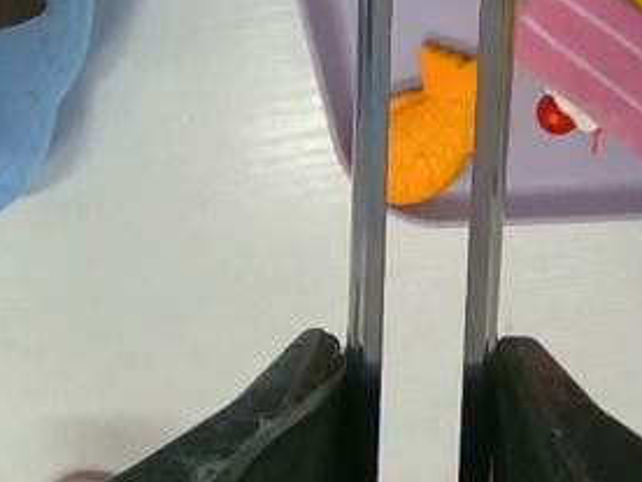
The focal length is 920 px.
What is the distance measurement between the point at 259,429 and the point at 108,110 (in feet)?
0.920

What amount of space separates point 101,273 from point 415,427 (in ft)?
0.490

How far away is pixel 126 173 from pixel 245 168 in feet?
0.171

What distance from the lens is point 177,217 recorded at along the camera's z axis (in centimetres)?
37.5

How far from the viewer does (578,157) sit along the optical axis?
297 mm

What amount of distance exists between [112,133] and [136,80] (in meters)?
0.027

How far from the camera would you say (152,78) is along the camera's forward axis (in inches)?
13.58

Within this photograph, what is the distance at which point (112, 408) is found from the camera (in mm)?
448

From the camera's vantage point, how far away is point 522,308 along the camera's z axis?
33.9cm

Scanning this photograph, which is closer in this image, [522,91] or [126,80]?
[522,91]

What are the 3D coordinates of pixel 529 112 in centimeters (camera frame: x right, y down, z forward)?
(6.9, -4.2, 29.4)

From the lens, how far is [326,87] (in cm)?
30.8

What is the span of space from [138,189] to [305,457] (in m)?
0.292

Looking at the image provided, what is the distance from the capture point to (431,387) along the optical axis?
1.225 ft

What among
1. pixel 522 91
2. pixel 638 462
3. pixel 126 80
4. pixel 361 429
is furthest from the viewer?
pixel 126 80

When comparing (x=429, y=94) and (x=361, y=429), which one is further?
(x=429, y=94)

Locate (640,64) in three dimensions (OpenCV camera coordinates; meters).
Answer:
(0.090, -0.050, 0.246)

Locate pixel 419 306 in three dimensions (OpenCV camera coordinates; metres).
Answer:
(0.039, 0.025, 0.355)

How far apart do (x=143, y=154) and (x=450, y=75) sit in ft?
0.440

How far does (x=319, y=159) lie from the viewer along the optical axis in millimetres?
337

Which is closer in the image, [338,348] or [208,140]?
[338,348]

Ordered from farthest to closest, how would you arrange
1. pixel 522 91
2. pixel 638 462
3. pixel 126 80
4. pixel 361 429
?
pixel 126 80 > pixel 522 91 > pixel 361 429 > pixel 638 462

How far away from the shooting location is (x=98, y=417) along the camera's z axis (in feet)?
1.492
